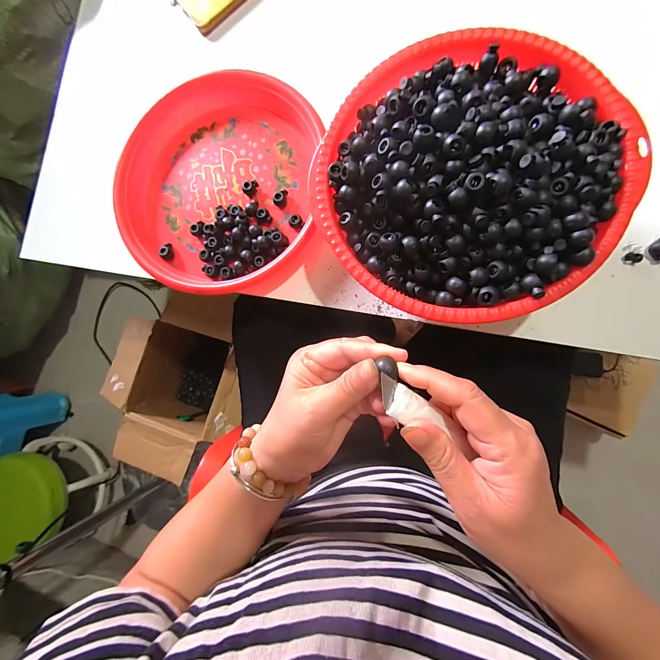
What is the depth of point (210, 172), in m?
0.336
